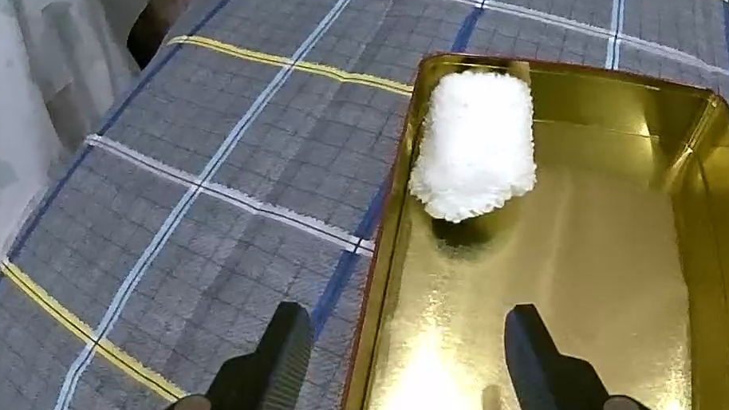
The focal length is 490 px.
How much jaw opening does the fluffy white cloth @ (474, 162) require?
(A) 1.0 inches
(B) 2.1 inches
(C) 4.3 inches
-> B
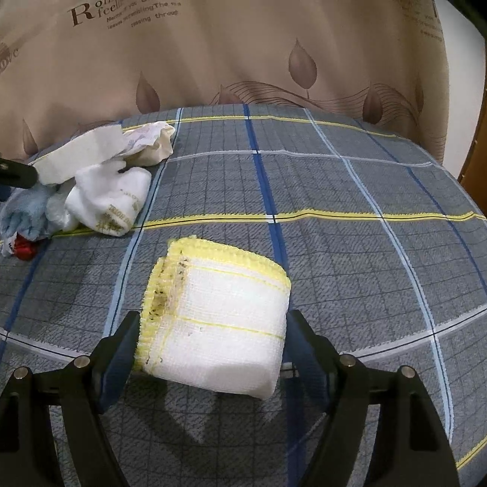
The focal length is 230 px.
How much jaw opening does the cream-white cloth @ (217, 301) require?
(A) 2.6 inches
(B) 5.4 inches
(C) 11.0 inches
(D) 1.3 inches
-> A
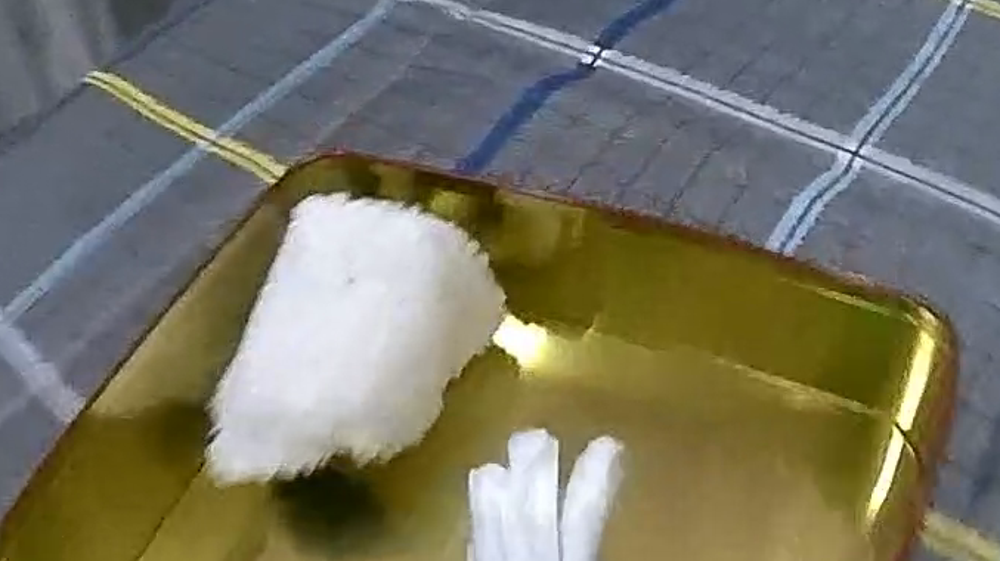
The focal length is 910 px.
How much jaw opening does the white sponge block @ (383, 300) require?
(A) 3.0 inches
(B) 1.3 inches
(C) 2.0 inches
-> C
